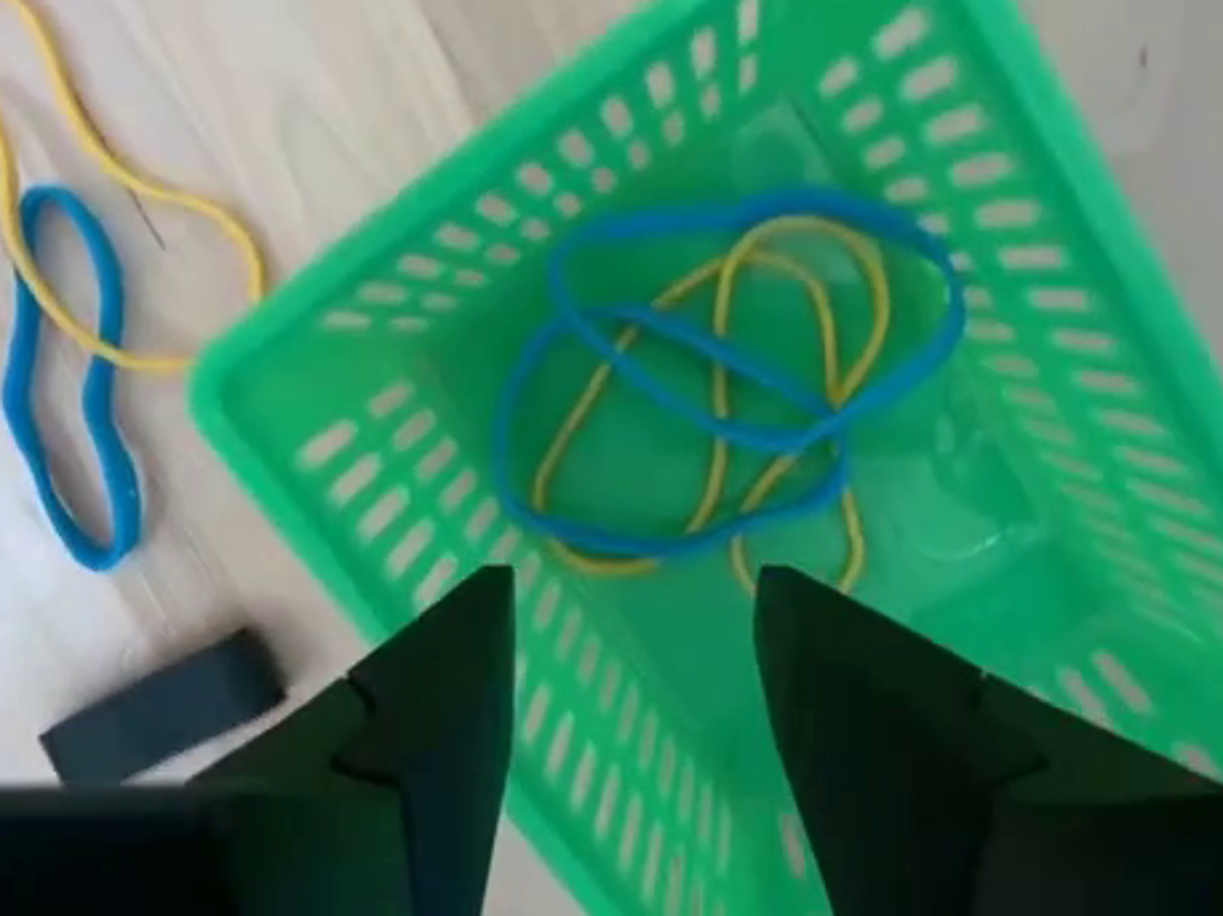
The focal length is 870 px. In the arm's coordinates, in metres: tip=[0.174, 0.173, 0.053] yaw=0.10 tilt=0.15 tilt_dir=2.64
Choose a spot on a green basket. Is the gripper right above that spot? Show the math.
Green basket: pixel (1093, 554)
Spot straight below the gripper: (659, 470)
Offset right in the image ≈ 0.081 m
Offset up in the image ≈ -0.013 m
Image right, in the arm's axes = (cos(yaw), sin(yaw)) = (cos(0.10), sin(0.10)) = (0.995, 0.100)
Image up, in the arm's axes = (-sin(yaw), cos(yaw)) = (-0.100, 0.995)
Move = offset right × image right + offset up × image up = 0.081 × (0.995, 0.100) + (-0.013) × (-0.100, 0.995) = (0.082, -0.005) m
New position = tip + move = (0.174, 0.173) + (0.082, -0.005) = (0.256, 0.168) m
Length of the move = √(0.082² + (-0.005)²) = 0.082 m
Lined up (within 0.02 m)? 0.082 ≥ 0.02, so no
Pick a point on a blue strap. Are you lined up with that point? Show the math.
Blue strap: pixel (97, 556)
Spot straight below the gripper: (659, 470)
Offset right in the image ≈ -0.118 m
Offset up in the image ≈ -0.022 m
Image right, in the arm's axes = (cos(yaw), sin(yaw)) = (cos(0.10), sin(0.10)) = (0.995, 0.100)
Image up, in the arm's axes = (-sin(yaw), cos(yaw)) = (-0.100, 0.995)
Move = offset right × image right + offset up × image up = -0.118 × (0.995, 0.100) + (-0.022) × (-0.100, 0.995) = (-0.115, -0.034) m
New position = tip + move = (0.174, 0.173) + (-0.115, -0.034) = (0.059, 0.139) m
Length of the move = √((-0.115)² + (-0.034)²) = 0.120 m
Lined up (within 0.02 m)? 0.120 ≥ 0.02, so no
